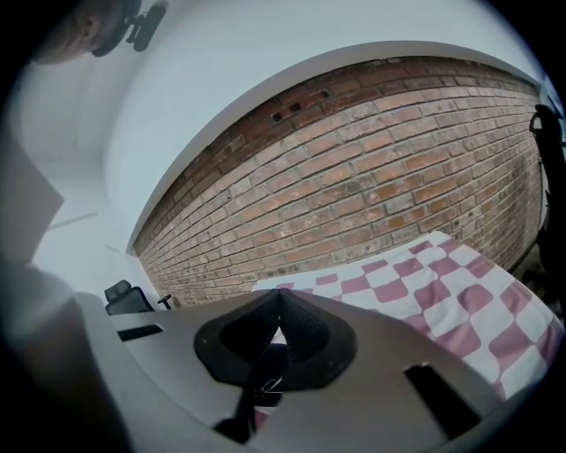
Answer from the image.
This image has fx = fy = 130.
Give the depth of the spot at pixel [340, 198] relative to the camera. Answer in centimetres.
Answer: 44.5 cm
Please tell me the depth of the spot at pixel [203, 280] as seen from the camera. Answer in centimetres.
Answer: 80.4 cm
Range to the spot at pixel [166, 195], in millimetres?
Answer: 704 mm
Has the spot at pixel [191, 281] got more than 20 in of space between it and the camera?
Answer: yes
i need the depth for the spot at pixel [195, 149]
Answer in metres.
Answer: 0.464 m
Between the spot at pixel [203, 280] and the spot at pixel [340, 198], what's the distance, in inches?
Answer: 37.8 in
